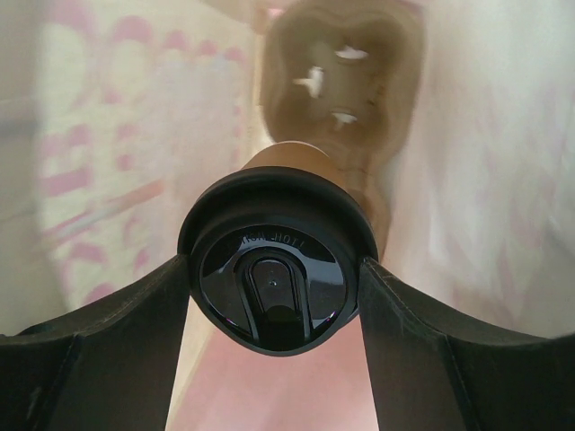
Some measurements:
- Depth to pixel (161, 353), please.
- approximately 0.110 m
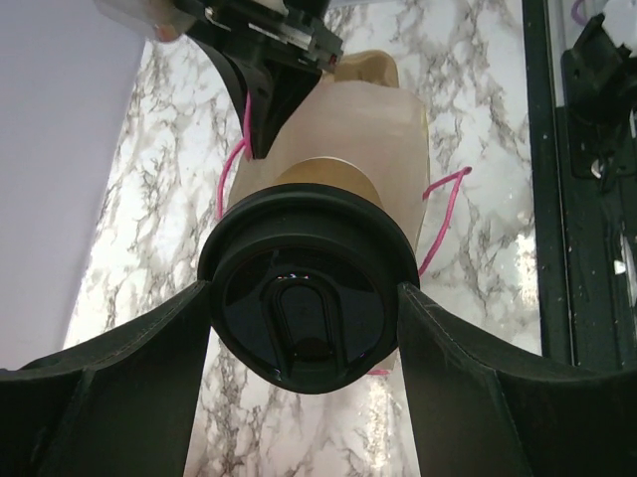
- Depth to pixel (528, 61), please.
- approximately 0.572 m
